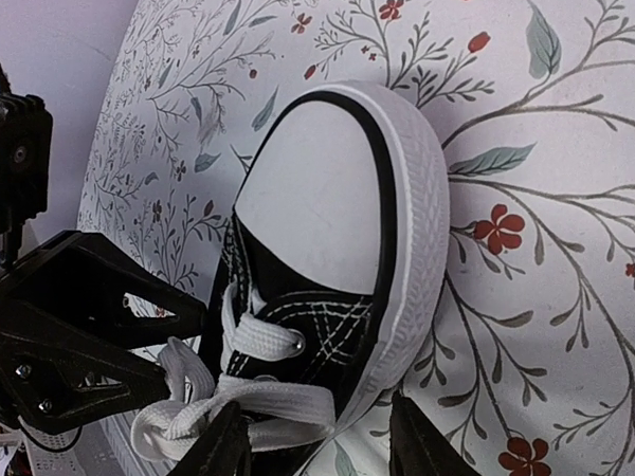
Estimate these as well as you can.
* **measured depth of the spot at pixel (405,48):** 12.6 centimeters.
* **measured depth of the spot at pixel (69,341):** 10.8 centimeters.
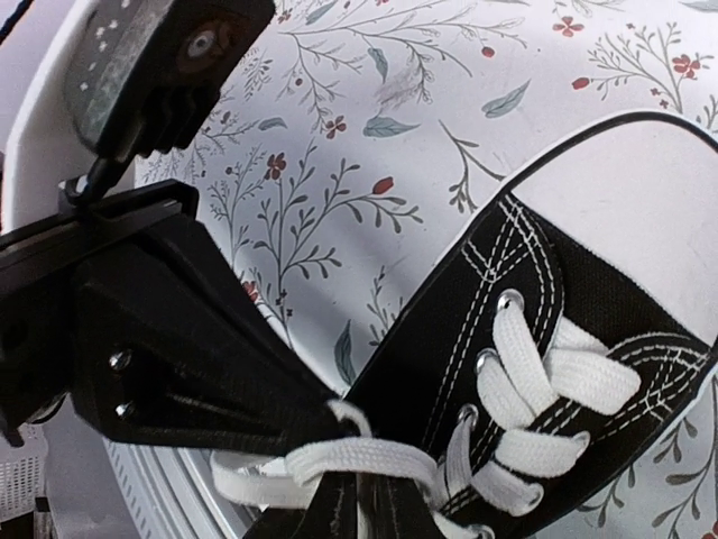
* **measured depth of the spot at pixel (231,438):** 9.6 centimeters.
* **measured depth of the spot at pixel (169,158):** 32.2 centimeters.
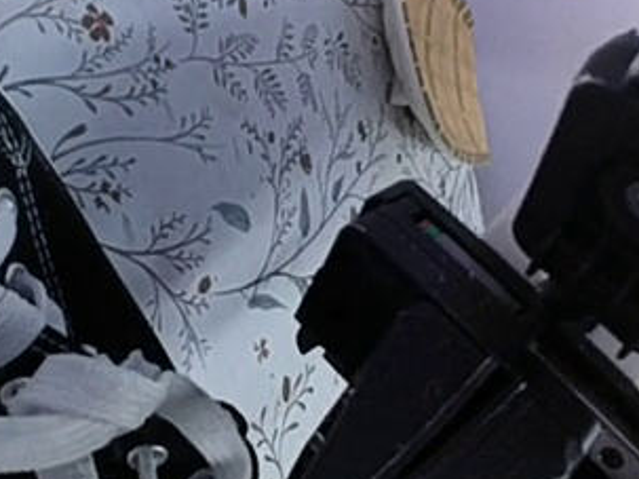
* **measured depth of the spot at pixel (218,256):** 26.8 centimeters.
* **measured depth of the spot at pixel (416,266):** 15.1 centimeters.
